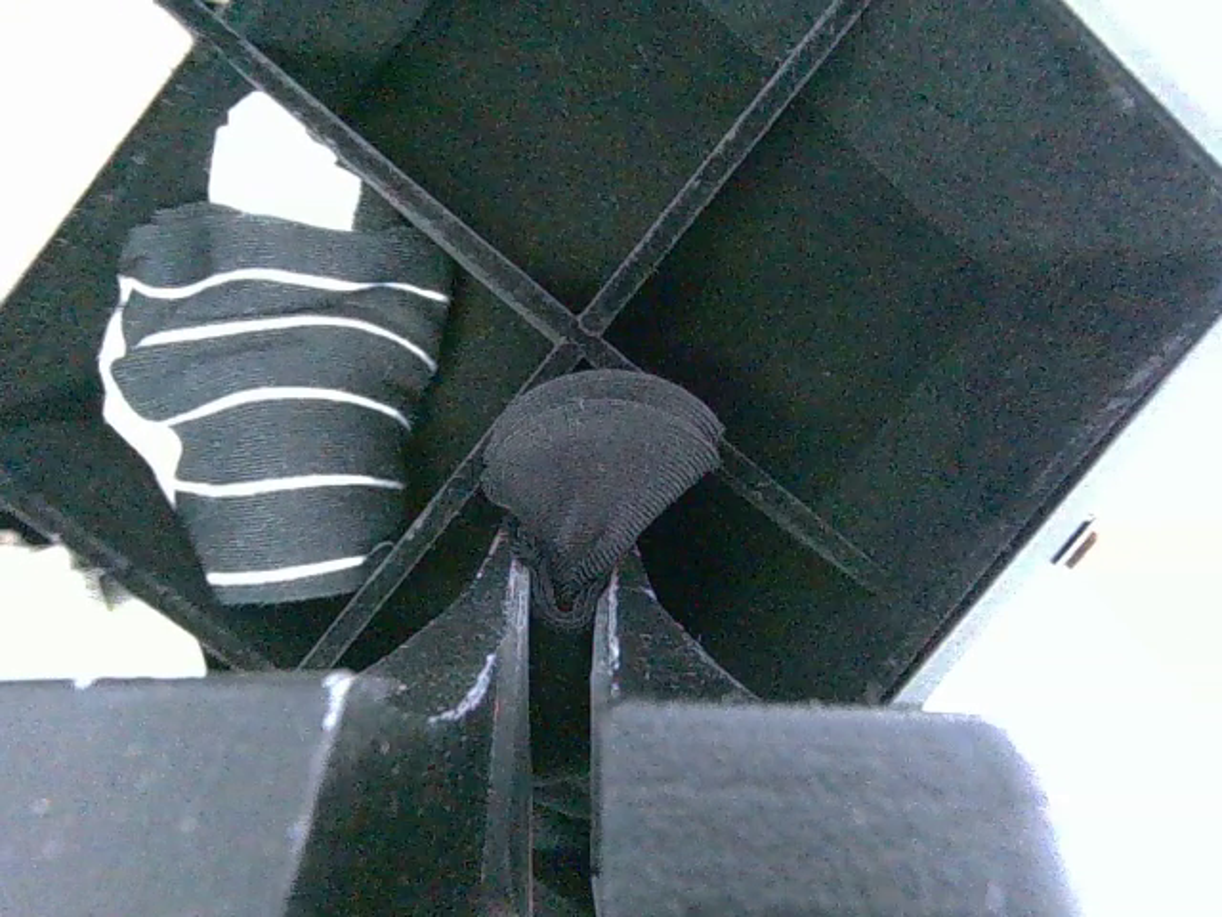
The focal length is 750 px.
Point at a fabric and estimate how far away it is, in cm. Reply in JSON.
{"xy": [587, 459], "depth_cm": 12.6}
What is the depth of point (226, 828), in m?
0.030
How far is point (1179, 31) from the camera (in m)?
0.186
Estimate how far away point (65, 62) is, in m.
0.165
